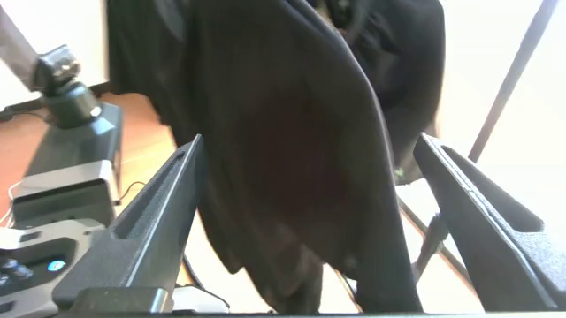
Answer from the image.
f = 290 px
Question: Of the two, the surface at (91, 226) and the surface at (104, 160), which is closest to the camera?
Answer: surface at (91, 226)

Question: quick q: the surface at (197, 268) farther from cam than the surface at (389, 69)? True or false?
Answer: True

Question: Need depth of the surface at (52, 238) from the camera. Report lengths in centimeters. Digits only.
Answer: 40.8

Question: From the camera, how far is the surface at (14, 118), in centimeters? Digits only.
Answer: 238.8

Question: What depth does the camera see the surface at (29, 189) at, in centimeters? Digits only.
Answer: 46.7

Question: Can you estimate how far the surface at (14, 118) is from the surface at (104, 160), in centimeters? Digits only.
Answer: 270.9

